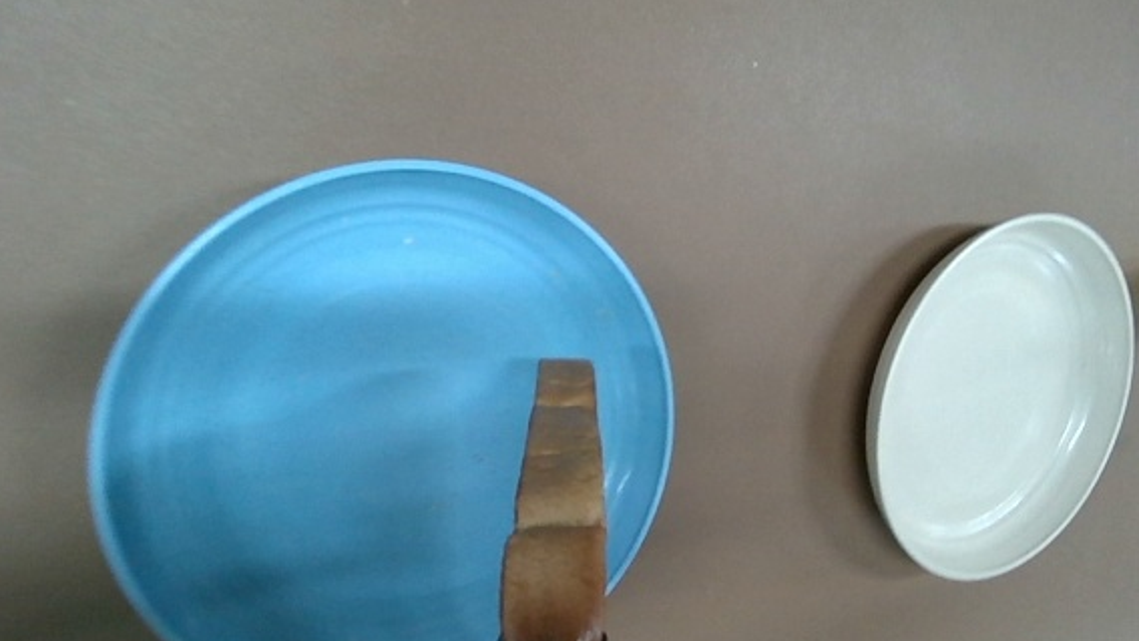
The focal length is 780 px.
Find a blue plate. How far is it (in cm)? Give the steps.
Location: (318, 388)
Edge pixels: (140, 609), (614, 254)
Size in the image = sqrt((614 - 140)**2 + (609 - 254)**2) = 592 px
True size ~ 19.5 cm
Depth = focal length * true size / size in the image = 780 * 19.5 / 592 = 25.7 cm
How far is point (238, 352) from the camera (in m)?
0.249
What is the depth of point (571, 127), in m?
0.295
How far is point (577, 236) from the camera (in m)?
0.281
